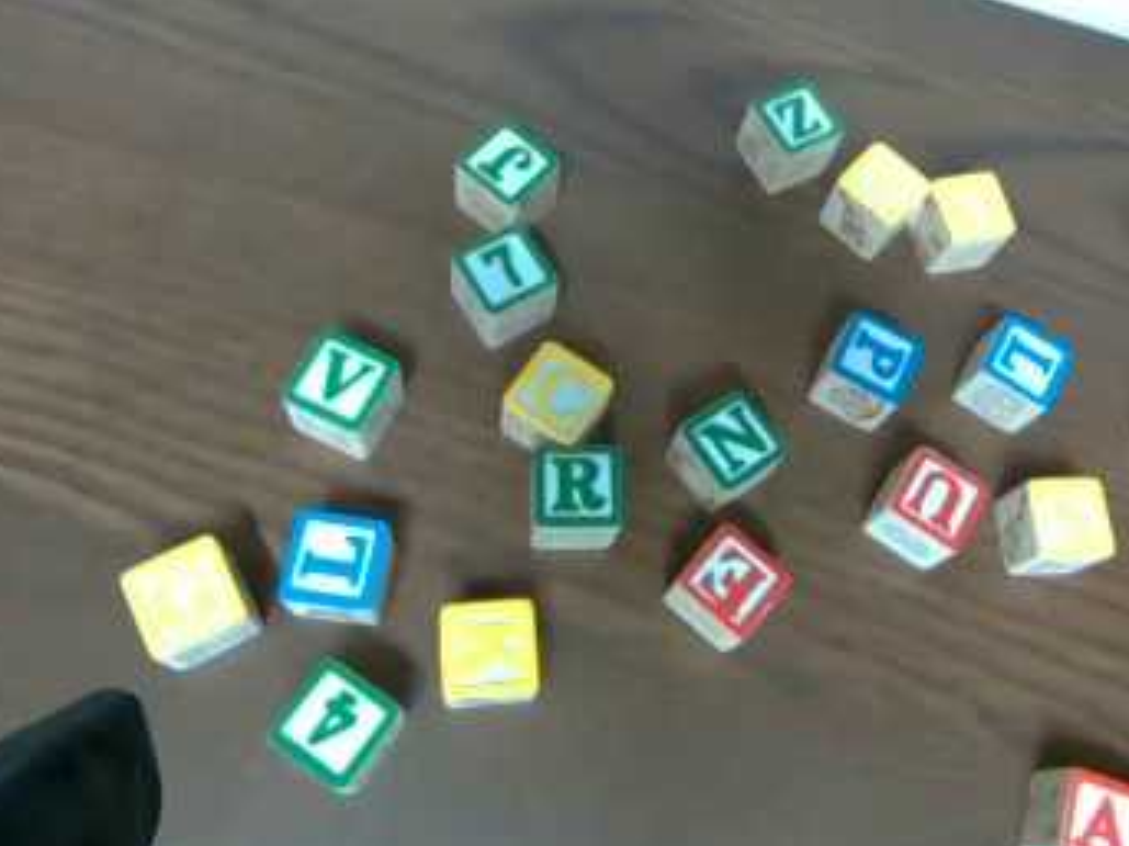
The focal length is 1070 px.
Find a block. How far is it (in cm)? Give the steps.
Pixel: (732, 584)
Endpoints: (694, 630), (758, 551)
Apparent size = √((758 − 694)² + (630 − 551)²) = 102 px
Real size ≈ 3.5 cm
Depth = focal length × real size ÷ apparent size = 1070 × 3.5 ÷ 102 = 36.7 cm
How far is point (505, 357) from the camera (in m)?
0.413
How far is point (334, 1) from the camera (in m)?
0.463
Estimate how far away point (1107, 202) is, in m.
0.490
